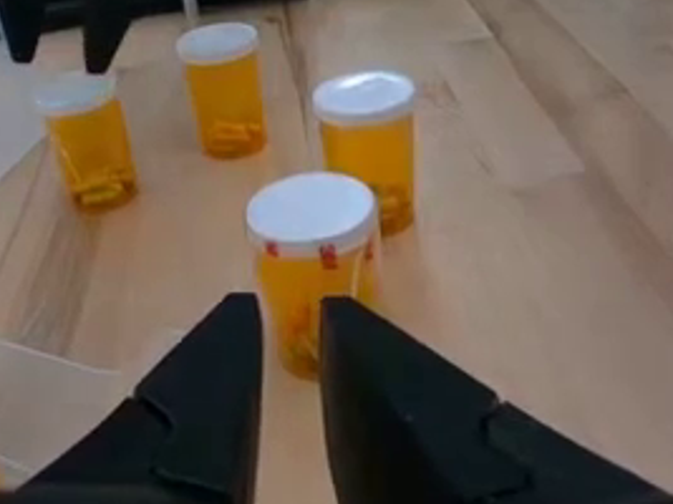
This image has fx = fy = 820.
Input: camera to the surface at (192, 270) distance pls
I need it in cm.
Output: 37.9 centimeters.
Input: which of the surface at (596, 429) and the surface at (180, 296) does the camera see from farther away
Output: The surface at (180, 296).
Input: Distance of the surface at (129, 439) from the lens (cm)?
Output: 6.7 centimeters.
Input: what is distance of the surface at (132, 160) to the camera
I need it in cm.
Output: 43.7 centimeters.
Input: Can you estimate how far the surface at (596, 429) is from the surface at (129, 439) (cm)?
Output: 24.7 centimeters.
